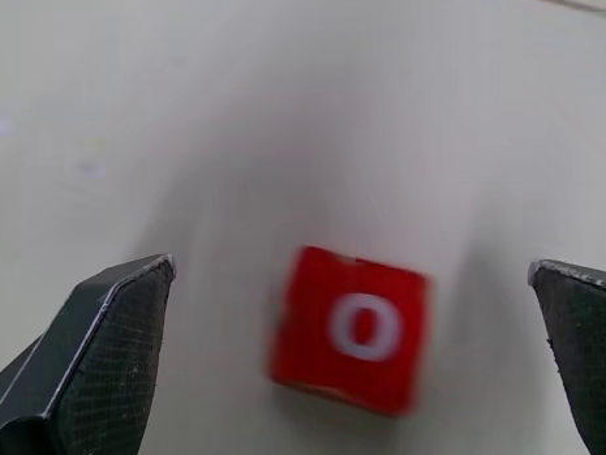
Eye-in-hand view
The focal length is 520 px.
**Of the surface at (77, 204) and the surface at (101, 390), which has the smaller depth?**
surface at (101, 390)

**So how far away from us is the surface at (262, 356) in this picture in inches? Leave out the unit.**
4.4

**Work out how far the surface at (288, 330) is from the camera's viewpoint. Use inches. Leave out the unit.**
4.1

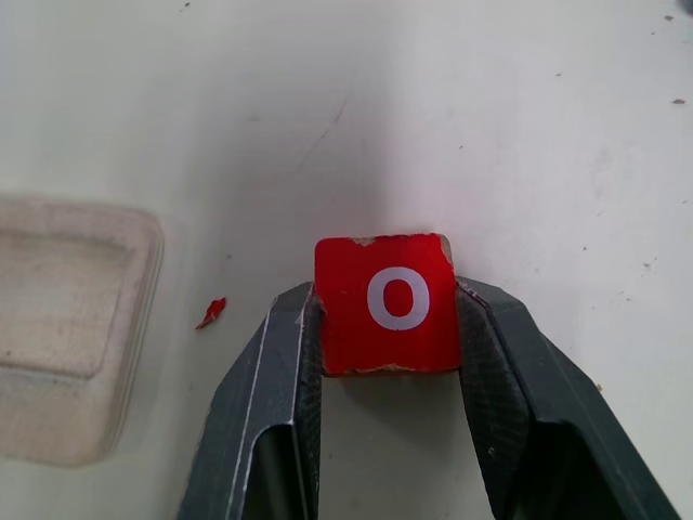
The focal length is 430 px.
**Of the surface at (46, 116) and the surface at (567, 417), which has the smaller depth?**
surface at (567, 417)

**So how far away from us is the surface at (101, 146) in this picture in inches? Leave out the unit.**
4.8

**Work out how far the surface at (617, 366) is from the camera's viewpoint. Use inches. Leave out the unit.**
4.1

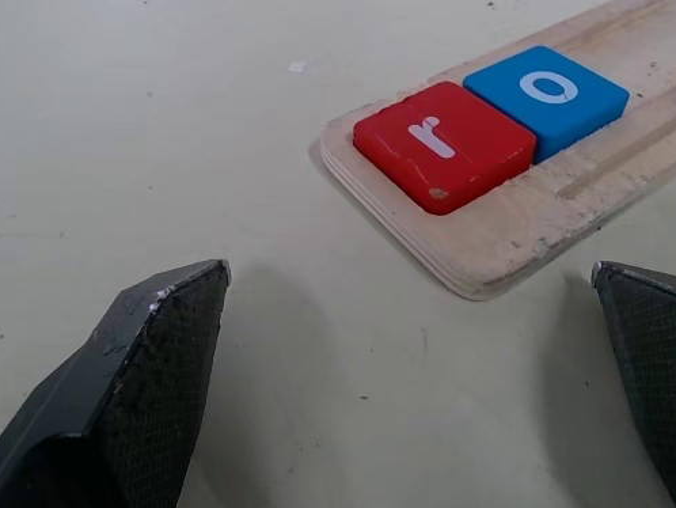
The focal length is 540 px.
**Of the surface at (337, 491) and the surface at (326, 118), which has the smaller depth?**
surface at (337, 491)

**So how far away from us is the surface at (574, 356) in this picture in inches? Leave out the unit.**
3.8

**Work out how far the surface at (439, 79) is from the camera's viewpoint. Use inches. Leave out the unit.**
6.0

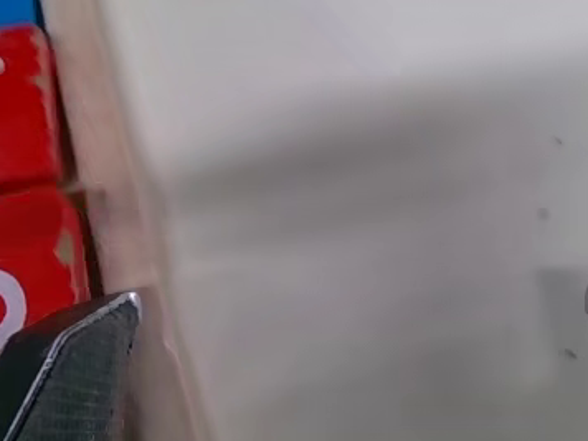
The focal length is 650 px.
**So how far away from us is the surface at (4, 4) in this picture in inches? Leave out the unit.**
4.9

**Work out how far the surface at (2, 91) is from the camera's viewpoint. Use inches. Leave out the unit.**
4.6

